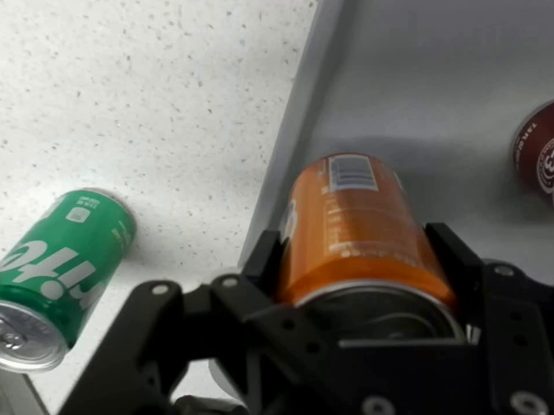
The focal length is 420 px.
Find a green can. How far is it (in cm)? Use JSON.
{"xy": [22, 319], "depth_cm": 20.4}
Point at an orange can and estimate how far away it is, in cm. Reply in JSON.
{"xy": [363, 277], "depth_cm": 12.2}
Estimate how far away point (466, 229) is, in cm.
28.1
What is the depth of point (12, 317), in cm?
20.4
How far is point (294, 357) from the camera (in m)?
0.081
